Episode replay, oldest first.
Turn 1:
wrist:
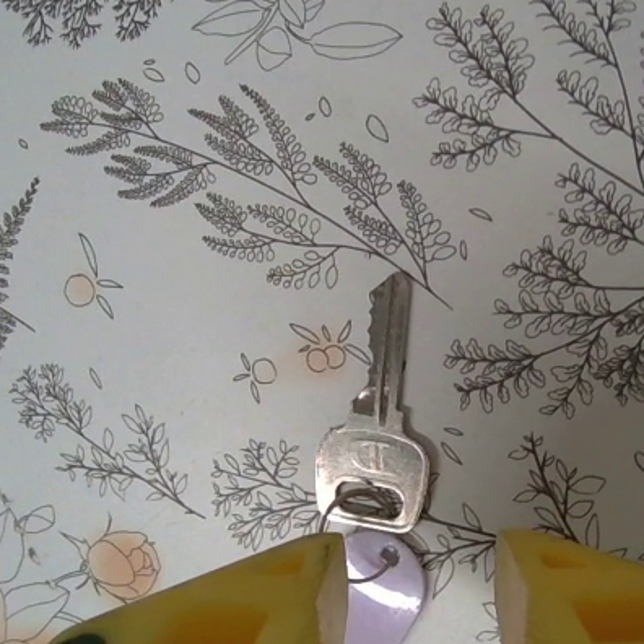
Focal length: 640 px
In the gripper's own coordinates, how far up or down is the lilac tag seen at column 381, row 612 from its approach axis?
down by 3.9 cm
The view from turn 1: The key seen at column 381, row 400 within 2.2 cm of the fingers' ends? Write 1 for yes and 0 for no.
0
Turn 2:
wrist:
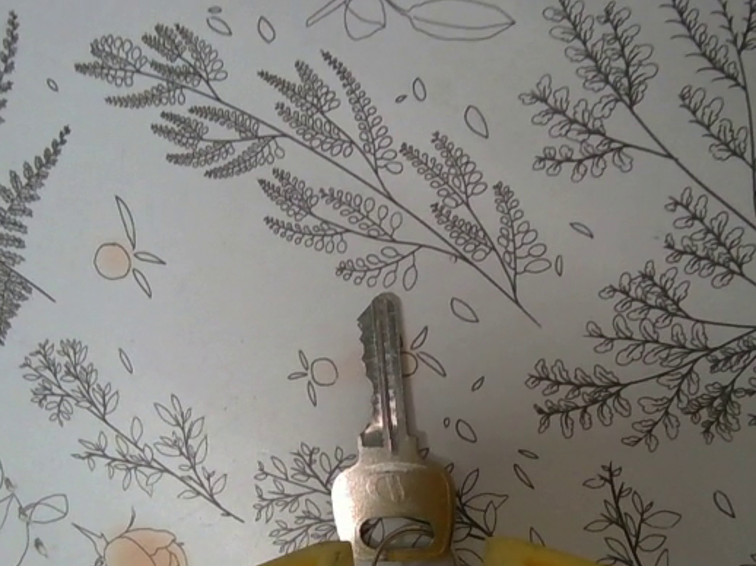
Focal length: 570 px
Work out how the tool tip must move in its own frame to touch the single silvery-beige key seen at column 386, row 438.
left by 0.6 cm, up by 0.7 cm and forward by 2.6 cm
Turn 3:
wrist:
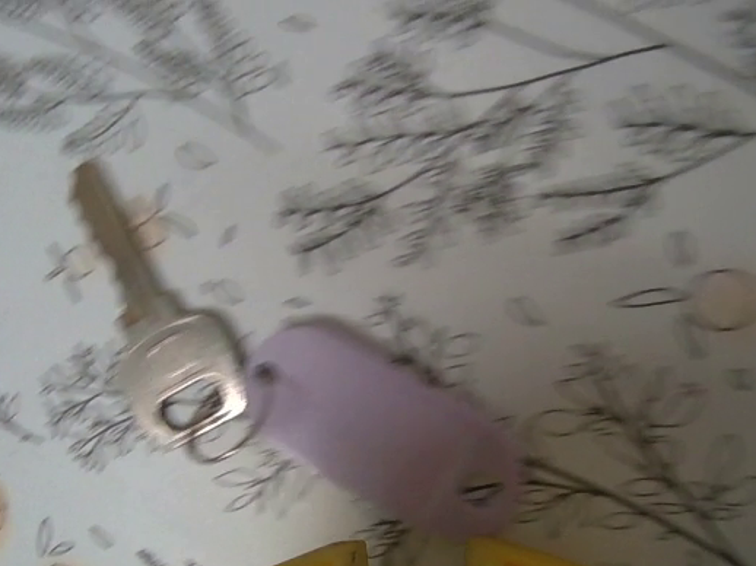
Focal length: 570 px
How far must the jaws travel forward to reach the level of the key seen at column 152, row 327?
2.5 cm
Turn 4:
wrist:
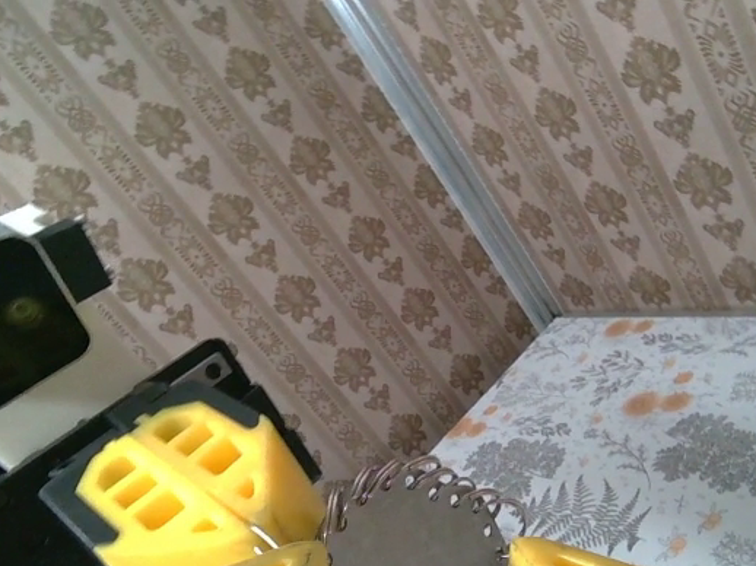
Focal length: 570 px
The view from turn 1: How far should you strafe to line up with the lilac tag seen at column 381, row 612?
left by 0.8 cm
